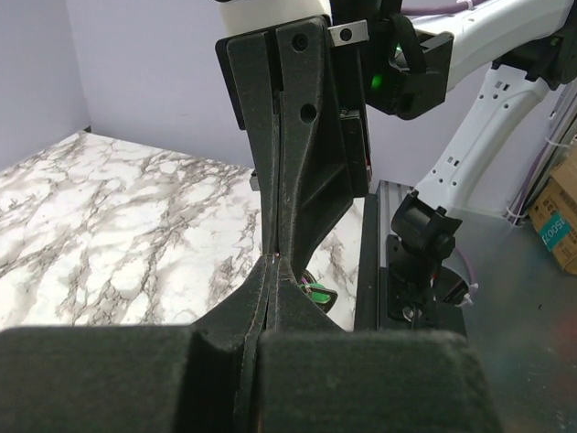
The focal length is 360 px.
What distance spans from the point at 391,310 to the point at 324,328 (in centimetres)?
48.6

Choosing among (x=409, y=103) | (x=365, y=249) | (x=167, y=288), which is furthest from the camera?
(x=365, y=249)

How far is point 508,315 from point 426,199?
240 millimetres

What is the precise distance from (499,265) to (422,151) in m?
0.285

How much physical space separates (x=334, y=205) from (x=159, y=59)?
74.5 cm

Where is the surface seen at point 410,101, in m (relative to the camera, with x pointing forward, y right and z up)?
(0.288, 0.098, 0.093)

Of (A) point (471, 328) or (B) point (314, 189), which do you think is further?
(A) point (471, 328)

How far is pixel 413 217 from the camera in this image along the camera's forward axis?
0.511 metres

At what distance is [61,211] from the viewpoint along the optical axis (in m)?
0.622

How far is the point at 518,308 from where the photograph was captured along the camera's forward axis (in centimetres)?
57.0

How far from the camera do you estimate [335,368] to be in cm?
3.1

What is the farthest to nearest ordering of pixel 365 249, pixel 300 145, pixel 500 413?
pixel 365 249 → pixel 500 413 → pixel 300 145

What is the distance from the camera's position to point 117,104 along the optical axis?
2.866 feet

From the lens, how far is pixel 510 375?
1.526 feet

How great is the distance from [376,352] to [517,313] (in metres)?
0.649

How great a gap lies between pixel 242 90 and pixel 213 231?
18.69 inches

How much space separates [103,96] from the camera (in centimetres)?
87.0

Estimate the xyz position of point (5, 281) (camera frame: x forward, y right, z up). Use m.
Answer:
(0.488, -0.390, -0.089)

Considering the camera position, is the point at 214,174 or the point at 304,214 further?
the point at 214,174

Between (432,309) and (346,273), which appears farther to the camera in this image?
(346,273)

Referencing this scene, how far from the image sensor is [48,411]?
29 mm

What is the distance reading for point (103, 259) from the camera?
0.544m

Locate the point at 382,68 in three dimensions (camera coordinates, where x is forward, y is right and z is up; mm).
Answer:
(276, 73, 114)
